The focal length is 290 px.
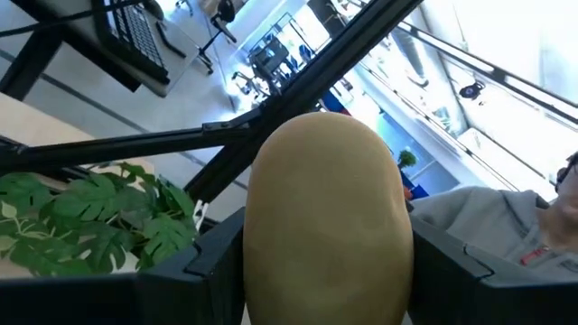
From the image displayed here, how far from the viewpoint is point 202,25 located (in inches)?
148.45

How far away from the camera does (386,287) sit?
0.074 meters

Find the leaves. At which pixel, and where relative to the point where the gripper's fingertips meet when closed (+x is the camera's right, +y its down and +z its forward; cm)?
(90,221), offset (-21.5, 3.8, 18.6)

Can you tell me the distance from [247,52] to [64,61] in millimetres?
2915

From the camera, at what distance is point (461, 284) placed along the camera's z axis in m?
0.063

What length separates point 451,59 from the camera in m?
4.399

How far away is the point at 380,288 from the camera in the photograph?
73 millimetres

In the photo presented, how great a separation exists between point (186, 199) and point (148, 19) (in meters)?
0.696

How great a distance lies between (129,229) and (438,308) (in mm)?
326

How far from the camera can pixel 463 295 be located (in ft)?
0.205

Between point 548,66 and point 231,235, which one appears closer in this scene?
point 231,235

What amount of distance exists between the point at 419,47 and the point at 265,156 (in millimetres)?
5215

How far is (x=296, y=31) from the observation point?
4.347m

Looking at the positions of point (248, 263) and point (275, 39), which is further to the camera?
point (275, 39)

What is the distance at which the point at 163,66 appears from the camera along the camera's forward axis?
25.07 inches

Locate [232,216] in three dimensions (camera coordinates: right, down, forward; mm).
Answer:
(-19, 17, 96)

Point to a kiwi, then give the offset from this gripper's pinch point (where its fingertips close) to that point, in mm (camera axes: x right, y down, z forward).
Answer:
(327, 226), offset (-1, -4, -35)

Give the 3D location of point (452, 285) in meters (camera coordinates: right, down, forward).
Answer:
(0.037, 0.027, 0.066)

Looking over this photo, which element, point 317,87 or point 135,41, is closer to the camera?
point 317,87
